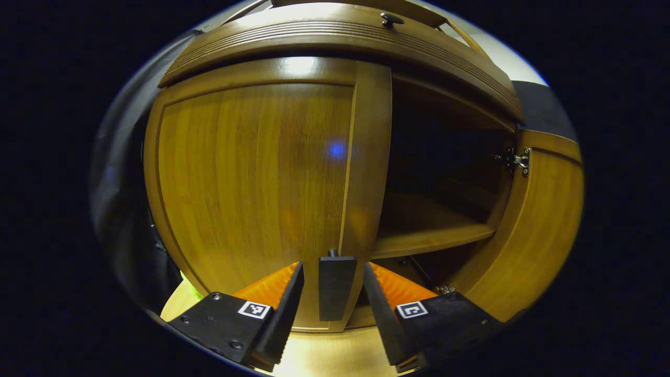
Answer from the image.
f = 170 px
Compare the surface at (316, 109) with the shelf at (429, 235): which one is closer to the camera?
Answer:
surface at (316, 109)
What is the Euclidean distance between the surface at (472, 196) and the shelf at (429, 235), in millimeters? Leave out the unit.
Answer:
160
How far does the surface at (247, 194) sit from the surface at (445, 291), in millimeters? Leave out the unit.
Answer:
489
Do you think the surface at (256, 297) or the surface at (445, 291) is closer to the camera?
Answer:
surface at (256, 297)
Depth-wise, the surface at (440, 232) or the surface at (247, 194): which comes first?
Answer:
surface at (247, 194)
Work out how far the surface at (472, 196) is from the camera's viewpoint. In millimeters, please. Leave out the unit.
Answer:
248
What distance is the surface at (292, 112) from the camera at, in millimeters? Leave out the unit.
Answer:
134
